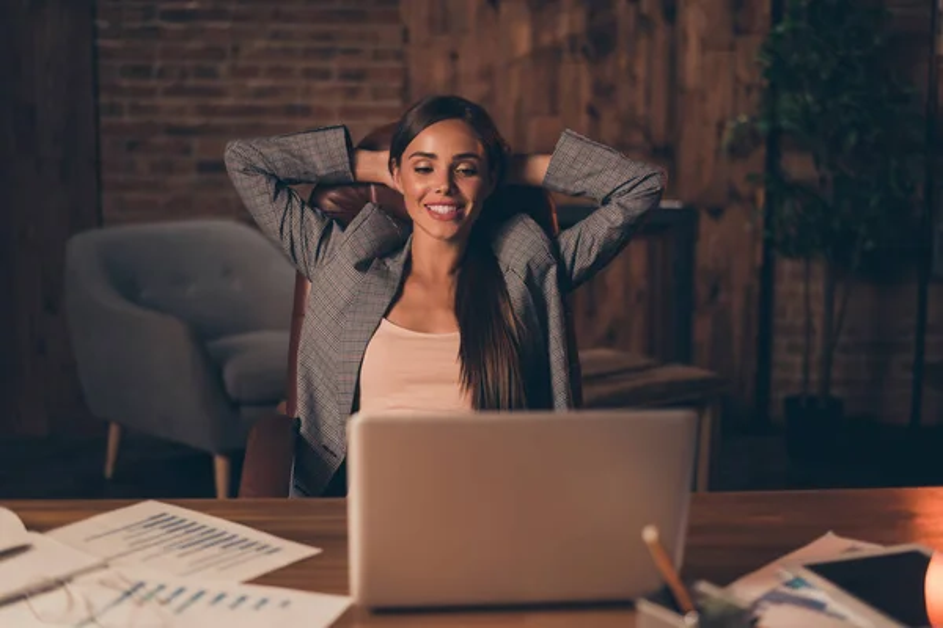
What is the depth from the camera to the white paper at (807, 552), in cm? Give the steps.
Edges: (726, 587), (882, 545)
Real size across the line of sight ≈ 18.2 cm
Apparent size = √((882 − 726)² + (587 − 545)²) = 162 px
Focal length ≈ 1240 px
Depth = focal length × real size / apparent size = 1240 × 18.2 / 162 = 139.3 cm
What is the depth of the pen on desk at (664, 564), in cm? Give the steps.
Edges: (645, 525), (688, 613)
Real size across the line of sight ≈ 8.0 cm
Apparent size = √((688 − 645)² + (613 − 525)²) = 98 px
Depth = focal length × real size / apparent size = 1240 × 8.0 / 98 = 101.2 cm
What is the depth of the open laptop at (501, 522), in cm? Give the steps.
Edges: (346, 508), (690, 502)
Real size across the line of sight ≈ 32.4 cm
Apparent size = √((690 − 346)² + (508 − 502)²) = 344 px
Depth = focal length × real size / apparent size = 1240 × 32.4 / 344 = 116.8 cm
